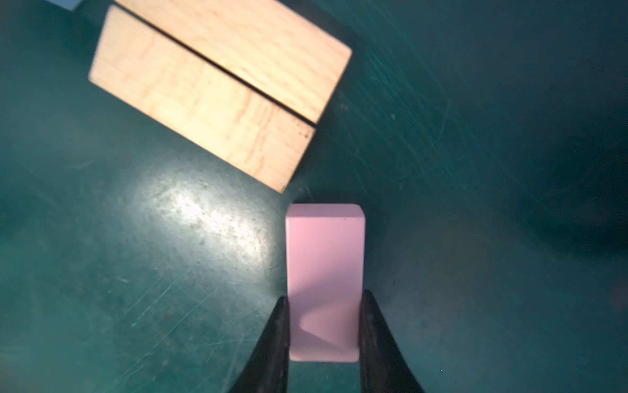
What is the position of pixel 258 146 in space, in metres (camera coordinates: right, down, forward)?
(-0.020, -0.011, 0.076)

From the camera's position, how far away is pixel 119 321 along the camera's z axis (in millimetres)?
111

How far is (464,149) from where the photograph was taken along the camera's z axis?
88 millimetres

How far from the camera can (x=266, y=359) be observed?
0.061 m

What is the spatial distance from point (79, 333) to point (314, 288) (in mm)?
130

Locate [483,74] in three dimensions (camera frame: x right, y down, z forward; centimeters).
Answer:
(6.3, -3.7, 8.2)

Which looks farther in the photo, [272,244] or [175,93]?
[272,244]

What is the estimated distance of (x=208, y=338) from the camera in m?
0.111

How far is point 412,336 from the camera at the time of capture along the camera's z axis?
106mm

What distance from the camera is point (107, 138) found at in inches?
3.66

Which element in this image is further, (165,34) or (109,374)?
(109,374)

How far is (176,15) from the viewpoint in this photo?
68 mm

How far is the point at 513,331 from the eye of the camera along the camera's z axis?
103 mm

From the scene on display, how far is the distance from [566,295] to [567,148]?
0.063 m

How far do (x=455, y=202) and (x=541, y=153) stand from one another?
0.119ft

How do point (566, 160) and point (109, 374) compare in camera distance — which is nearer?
point (566, 160)

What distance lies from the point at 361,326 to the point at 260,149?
7.4 cm
